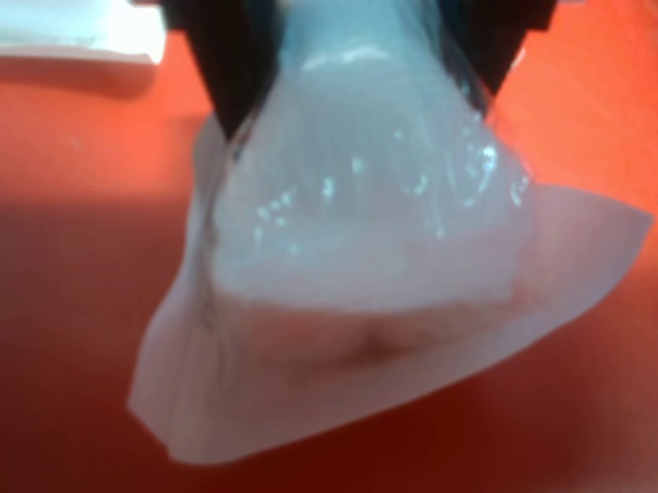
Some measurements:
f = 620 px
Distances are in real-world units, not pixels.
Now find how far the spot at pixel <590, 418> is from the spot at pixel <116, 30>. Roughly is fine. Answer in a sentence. In the real scene, the spot at pixel <116, 30> and the spot at pixel <590, 418> are separated by 0.11 m, point to point.
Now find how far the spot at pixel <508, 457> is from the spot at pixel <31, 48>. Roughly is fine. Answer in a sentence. In the real scene, the spot at pixel <31, 48> and the spot at pixel <508, 457> are separated by 0.11 m, point to point.
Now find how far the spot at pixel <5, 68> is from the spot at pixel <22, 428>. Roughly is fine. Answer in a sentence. In the real scene, the spot at pixel <22, 428> and the spot at pixel <5, 68> are separated by 0.07 m, point to point.
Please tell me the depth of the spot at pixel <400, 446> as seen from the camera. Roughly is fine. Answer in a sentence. The spot at pixel <400, 446> lies at roughly 0.09 m from the camera.
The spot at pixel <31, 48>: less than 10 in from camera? yes
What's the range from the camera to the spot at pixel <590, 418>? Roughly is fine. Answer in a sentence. Seen from the camera, the spot at pixel <590, 418> lies at a depth of 0.09 m.
